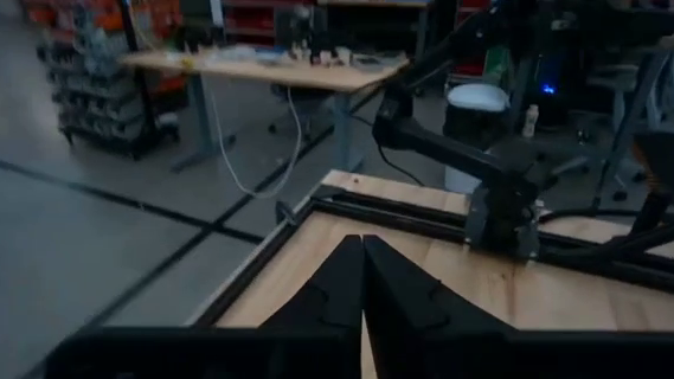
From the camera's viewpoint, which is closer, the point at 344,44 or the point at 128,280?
the point at 128,280

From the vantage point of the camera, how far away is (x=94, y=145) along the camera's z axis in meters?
3.591

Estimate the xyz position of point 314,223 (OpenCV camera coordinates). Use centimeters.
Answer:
(-4.7, 7.0, 79.7)

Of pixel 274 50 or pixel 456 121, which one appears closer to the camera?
pixel 456 121

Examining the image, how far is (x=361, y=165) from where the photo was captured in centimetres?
304.5

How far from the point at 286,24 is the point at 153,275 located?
6.752 ft

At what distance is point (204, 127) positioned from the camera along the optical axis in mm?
3314

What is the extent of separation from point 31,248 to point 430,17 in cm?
456.1

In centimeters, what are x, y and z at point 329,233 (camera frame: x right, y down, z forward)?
(-1.4, 8.8, 76.2)

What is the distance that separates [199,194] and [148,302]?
1.065 metres

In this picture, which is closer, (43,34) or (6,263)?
(6,263)

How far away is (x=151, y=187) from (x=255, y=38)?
3.767 m

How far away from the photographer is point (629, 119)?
2.260 m

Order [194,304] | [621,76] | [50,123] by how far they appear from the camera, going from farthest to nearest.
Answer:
[50,123]
[621,76]
[194,304]

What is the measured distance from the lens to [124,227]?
240.4 centimetres

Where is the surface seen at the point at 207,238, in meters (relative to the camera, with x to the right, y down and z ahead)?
(-0.782, 0.298, 2.306)

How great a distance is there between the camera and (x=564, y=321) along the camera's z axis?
0.569 m

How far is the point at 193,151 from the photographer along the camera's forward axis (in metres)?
3.475

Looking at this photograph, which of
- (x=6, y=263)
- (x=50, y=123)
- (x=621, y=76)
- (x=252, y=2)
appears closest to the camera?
(x=6, y=263)

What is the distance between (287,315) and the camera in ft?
0.207

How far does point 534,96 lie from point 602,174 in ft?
2.543

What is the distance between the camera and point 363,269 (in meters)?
0.082
